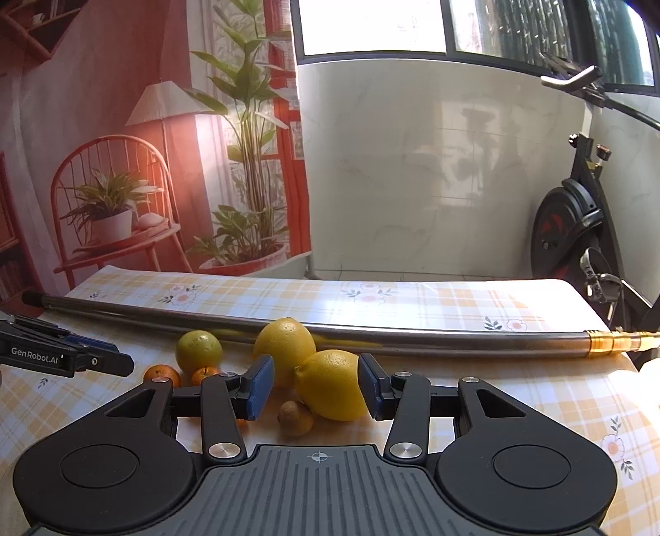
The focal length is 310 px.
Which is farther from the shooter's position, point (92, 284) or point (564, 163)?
point (564, 163)

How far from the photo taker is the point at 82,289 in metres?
0.501

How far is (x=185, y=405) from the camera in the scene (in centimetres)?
8.6

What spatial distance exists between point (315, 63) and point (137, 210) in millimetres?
926

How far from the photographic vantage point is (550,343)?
243 mm

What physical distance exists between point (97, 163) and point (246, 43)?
2.057 ft

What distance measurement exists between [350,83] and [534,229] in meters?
0.995

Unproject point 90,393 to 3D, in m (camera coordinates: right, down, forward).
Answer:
(-0.257, 0.118, 0.265)

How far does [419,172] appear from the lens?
3.971 ft

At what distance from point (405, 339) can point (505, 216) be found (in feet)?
4.131

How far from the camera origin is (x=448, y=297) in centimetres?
38.3

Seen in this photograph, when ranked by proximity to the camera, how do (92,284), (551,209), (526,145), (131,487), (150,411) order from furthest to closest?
(526,145)
(551,209)
(92,284)
(150,411)
(131,487)

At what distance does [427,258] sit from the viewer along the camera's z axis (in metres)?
1.398

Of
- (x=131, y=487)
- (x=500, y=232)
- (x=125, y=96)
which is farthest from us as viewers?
(x=500, y=232)

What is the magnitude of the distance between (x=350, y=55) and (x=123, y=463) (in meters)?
1.487

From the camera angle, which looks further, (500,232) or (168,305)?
(500,232)

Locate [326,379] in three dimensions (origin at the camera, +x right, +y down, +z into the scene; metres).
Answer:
(0.007, 0.066, 0.218)

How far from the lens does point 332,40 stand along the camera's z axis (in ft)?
3.578

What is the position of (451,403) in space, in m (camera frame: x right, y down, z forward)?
(0.042, 0.036, 0.086)

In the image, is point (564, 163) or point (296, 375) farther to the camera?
point (564, 163)

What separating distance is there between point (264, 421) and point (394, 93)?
4.211 feet

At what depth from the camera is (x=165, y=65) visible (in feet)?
2.218

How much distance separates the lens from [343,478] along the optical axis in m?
0.049
